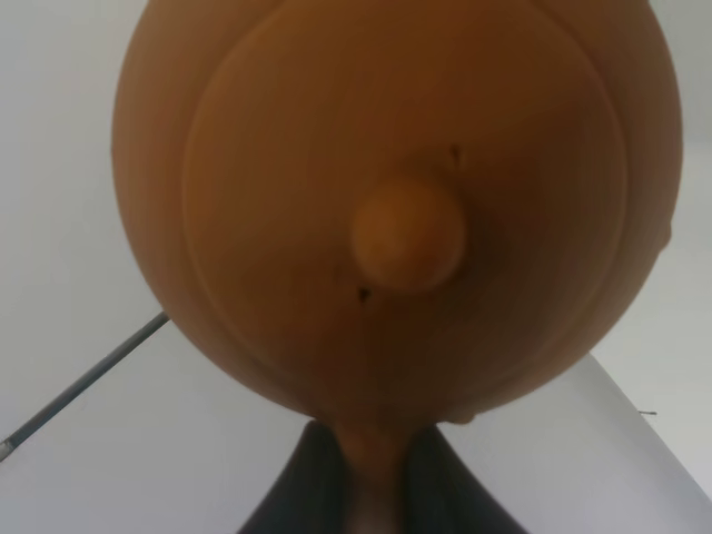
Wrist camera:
The range from the camera to the surface at (71, 245) is 26.5 centimetres.
The range from the camera to the surface at (579, 432) is 30.2 centimetres.
The range from the camera to the surface at (25, 218) is 25.9 centimetres.
The range from the camera to the surface at (229, 470) is 29.8 centimetres.
The range from the camera to the surface at (39, 99) is 24.5 centimetres.
The range from the camera to the surface at (674, 382) is 28.1 centimetres.
